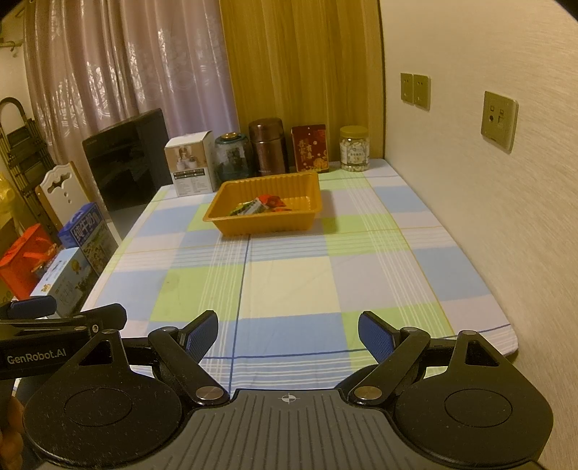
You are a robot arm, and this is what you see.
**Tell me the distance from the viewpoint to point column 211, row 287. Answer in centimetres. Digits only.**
51.4

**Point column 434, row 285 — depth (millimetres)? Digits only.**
443

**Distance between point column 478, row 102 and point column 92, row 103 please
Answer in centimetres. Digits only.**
217.7

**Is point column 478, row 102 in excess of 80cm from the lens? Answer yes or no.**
No.

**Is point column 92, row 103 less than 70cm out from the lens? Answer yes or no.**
No.

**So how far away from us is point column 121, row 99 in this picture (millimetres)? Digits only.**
1353

